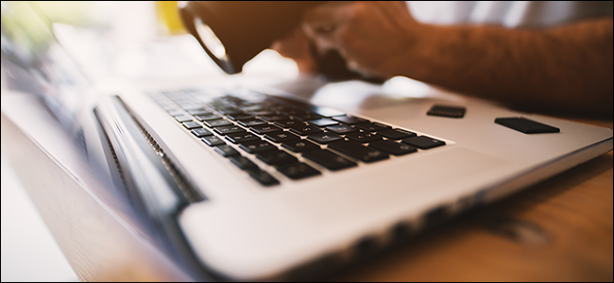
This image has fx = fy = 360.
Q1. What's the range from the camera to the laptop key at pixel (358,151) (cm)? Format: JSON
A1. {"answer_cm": 18.4}

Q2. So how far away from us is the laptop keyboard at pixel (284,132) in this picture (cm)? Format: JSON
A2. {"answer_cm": 22.3}

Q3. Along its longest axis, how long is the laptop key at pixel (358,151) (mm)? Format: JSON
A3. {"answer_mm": 31}

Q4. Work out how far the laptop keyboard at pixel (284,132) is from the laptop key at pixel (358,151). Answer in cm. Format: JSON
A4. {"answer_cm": 5.7}

